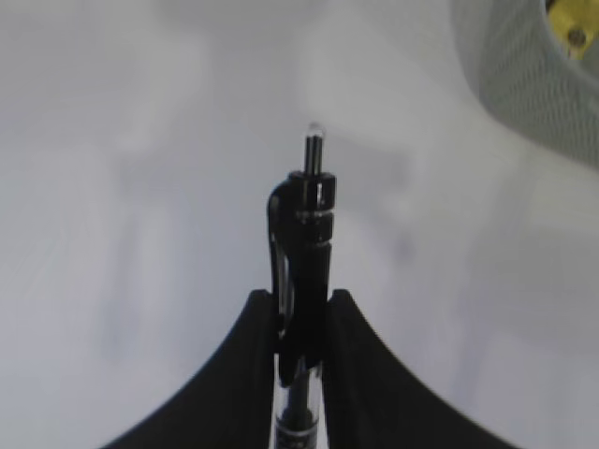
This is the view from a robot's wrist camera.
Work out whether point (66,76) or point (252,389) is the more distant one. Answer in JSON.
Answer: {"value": "point (66,76)"}
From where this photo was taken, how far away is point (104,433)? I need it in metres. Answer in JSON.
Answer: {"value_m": 0.243}
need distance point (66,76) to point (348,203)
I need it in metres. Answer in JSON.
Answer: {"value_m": 0.176}
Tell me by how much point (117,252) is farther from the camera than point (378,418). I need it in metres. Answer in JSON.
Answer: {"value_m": 0.189}
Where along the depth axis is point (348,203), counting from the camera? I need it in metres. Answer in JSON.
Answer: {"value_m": 0.261}
